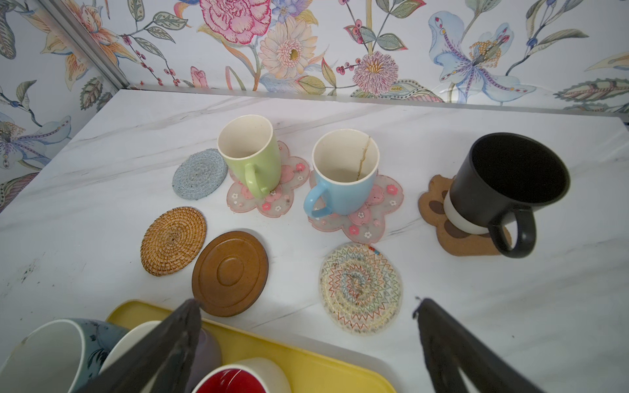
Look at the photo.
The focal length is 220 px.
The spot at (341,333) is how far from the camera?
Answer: 26.8 centimeters
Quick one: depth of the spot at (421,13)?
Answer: 37.4 centimeters
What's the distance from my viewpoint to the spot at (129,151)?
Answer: 48.7 centimeters
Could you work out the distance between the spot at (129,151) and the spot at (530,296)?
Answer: 72.4 centimeters
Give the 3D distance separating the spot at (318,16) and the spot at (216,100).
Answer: 29.4 centimeters
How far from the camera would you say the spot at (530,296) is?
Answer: 26.2 centimeters
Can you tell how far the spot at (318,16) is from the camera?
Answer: 41.5 centimeters
